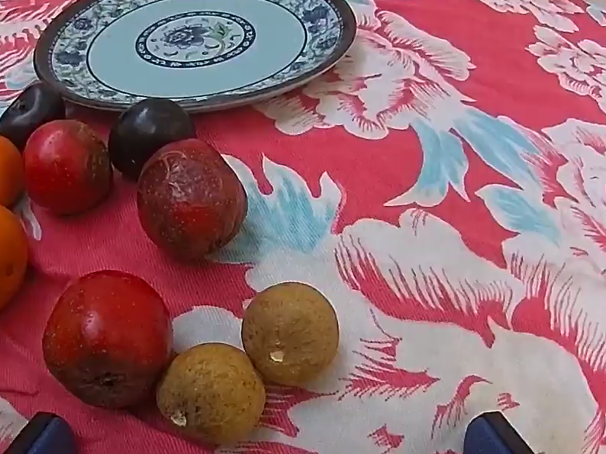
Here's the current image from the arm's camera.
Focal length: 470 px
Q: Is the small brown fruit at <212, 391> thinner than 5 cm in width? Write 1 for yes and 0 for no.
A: 1
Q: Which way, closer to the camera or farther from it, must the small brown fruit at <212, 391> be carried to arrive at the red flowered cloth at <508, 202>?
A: farther
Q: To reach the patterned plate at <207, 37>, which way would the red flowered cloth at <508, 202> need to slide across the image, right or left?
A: left
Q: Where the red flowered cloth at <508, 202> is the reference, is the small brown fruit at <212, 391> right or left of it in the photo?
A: left
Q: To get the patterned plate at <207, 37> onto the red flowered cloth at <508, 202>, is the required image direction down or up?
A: down
